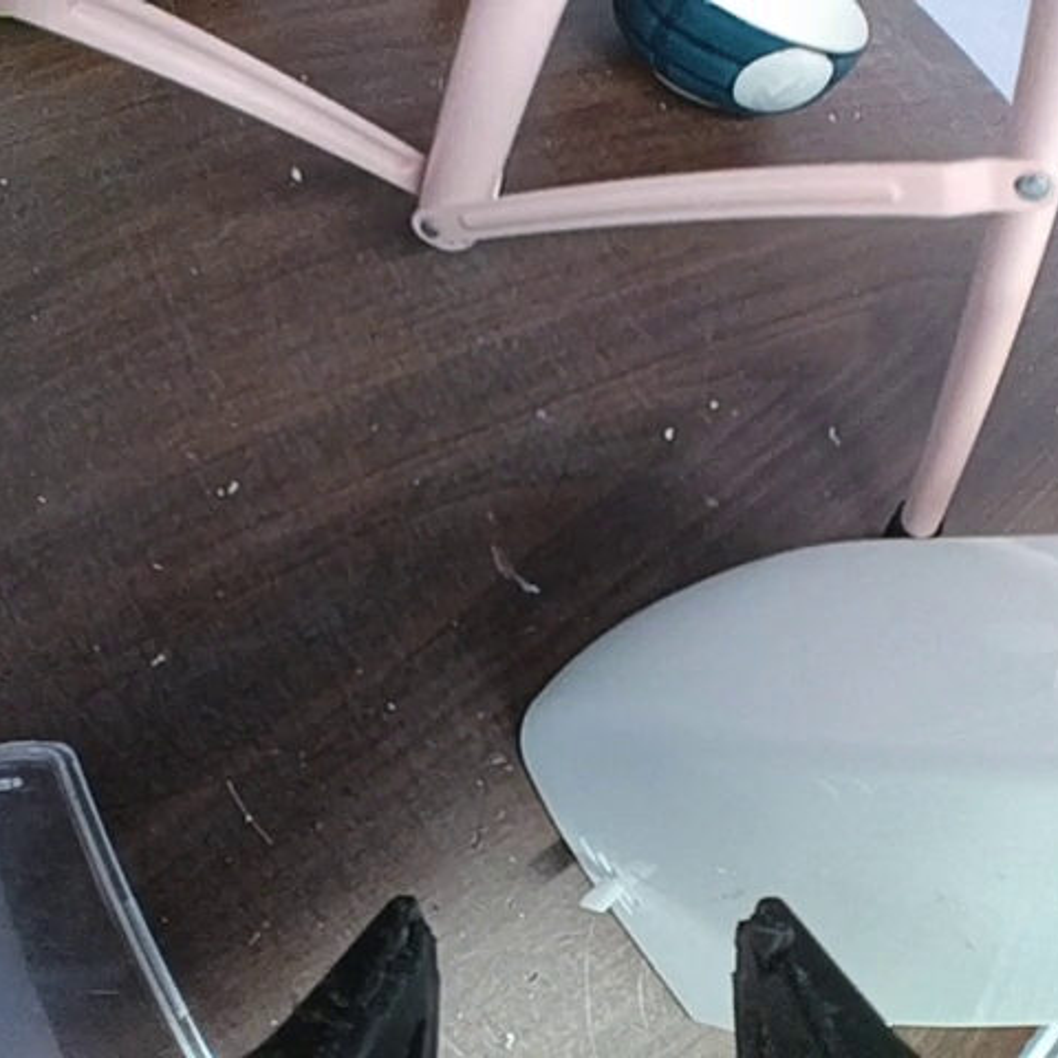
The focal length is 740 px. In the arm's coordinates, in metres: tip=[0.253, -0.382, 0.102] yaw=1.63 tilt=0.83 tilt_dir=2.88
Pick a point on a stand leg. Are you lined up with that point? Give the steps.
Stand leg: pixel (1056, 65)
Going straight down, the gripper lands at: (470, 878)
Error right in the image ≈ 0.056 m
Error up in the image ≈ 0.124 m
Image right, in the arm's axes = (cos(yaw), sin(yaw)) = (cos(1.63), sin(1.63)) = (-0.059, 0.998)
Image up, in the arm's axes = (-sin(yaw), cos(yaw)) = (-0.998, -0.059)
Move = error right × image right + error up × image up = 0.056 × (-0.059, 0.998) + 0.124 × (-0.998, -0.059) = (-0.127, 0.049) m
Target = tip + move = (0.253, -0.382) + (-0.127, 0.049) = (0.126, -0.333) m
Length of the move = √((-0.127)² + 0.049²) = 0.136 m
Lined up (within 0.02 m)? 0.136 ≥ 0.02, so no
